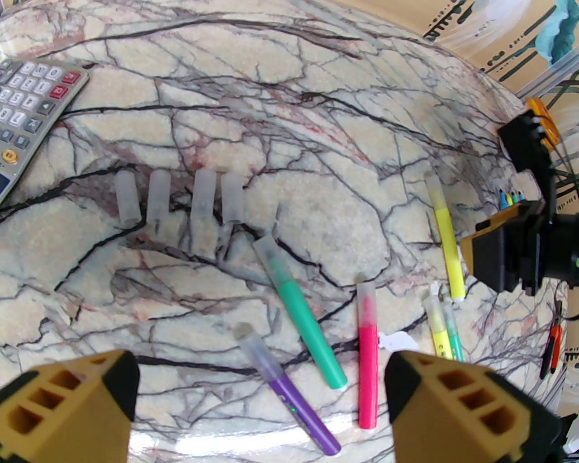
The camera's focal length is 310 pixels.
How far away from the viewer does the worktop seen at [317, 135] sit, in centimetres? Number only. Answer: 25.9
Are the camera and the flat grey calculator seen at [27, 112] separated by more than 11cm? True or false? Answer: true
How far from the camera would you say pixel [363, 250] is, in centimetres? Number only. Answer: 24.2
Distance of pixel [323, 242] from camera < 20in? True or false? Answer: true
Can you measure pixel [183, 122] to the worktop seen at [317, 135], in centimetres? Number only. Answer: 11.6
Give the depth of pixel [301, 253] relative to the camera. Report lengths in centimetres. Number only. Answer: 22.7
